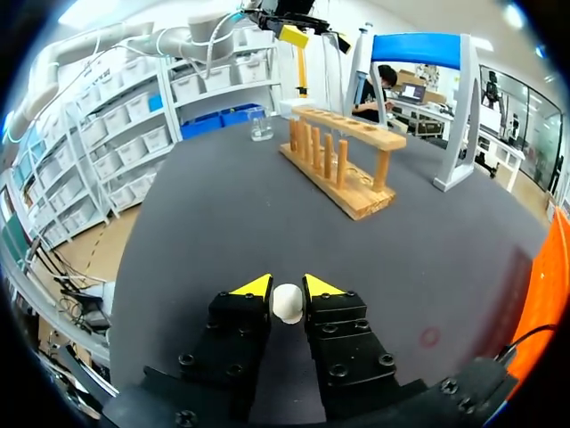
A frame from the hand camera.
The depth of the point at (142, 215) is 25.2cm.
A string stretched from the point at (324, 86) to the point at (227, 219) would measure 272.3cm.
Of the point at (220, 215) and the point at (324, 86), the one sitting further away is the point at (324, 86).
